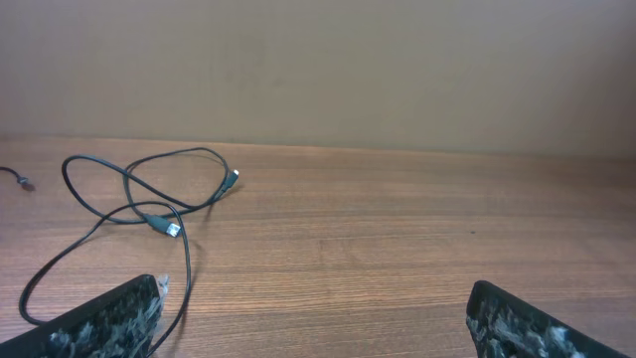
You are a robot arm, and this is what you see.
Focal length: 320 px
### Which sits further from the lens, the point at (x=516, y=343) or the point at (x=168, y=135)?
The point at (x=168, y=135).

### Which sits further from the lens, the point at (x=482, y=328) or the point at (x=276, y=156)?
The point at (x=276, y=156).

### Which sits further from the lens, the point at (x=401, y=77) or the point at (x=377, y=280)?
The point at (x=401, y=77).

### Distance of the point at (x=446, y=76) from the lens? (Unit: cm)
About 61.2 cm.

